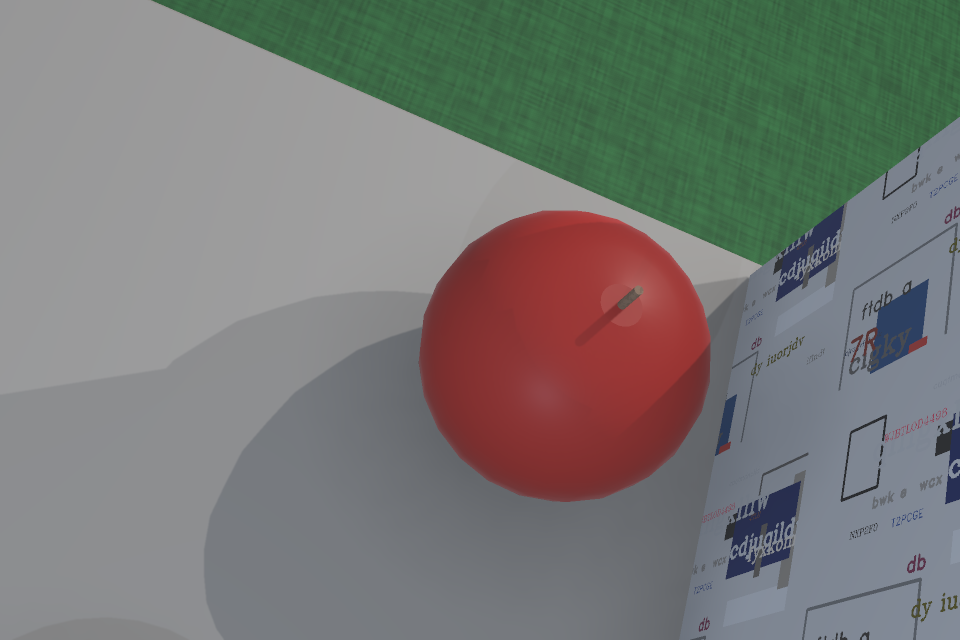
Question: what is distance of pixel column 814, row 353 to the camera
Give it in cm. Number only.
Answer: 35.6

Question: Measured from the camera, is pixel column 432, row 282 farther than pixel column 809, row 521?
Answer: Yes.

Question: Kindly provide the distance between pixel column 432, row 282 and pixel column 814, row 353. Give it in cm. Number only.
Answer: 12.1

Question: Give the depth of pixel column 12, row 126 relative to the camera. Give it in cm. Number only.
Answer: 35.6

Question: distance from camera to pixel column 897, row 168? Give it in cm. Number only.
Answer: 35.2

Question: Give me the depth of pixel column 845, row 268. Give it in cm. Number only.
Answer: 35.8

Question: Q: distance between pixel column 12, row 126 and pixel column 845, row 268? Give it in cm. Number only.
Answer: 25.3

